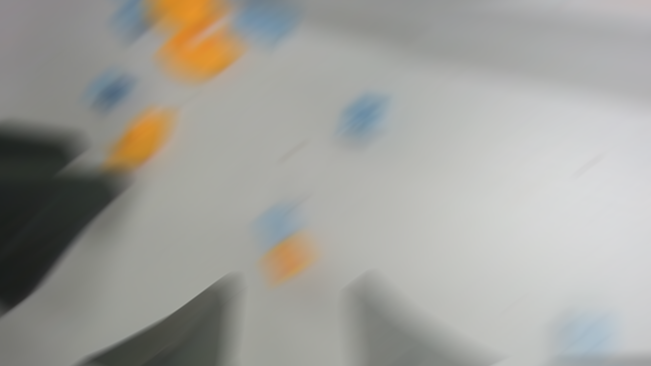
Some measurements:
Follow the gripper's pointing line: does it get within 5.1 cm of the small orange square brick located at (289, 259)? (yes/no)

Yes

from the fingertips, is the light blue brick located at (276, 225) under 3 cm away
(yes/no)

No

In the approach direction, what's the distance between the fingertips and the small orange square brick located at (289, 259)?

About 4.0 cm

